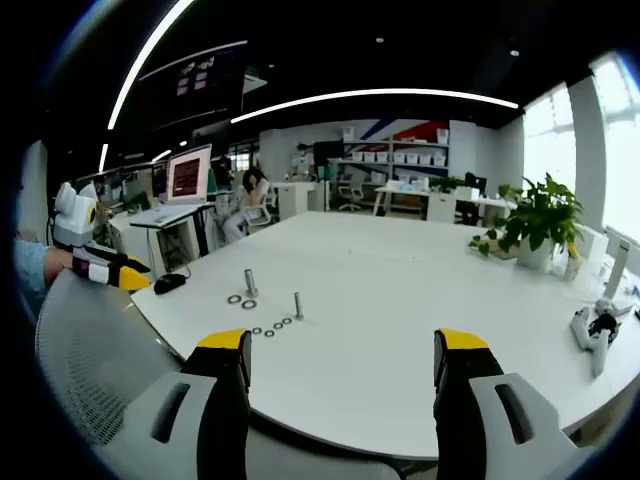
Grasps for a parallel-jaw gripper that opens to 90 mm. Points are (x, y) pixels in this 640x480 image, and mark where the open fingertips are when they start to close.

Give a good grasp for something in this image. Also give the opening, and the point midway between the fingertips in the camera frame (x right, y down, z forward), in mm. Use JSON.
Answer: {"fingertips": [[238, 282], [262, 281]], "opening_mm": 60, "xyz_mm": [-201, 103, 461]}

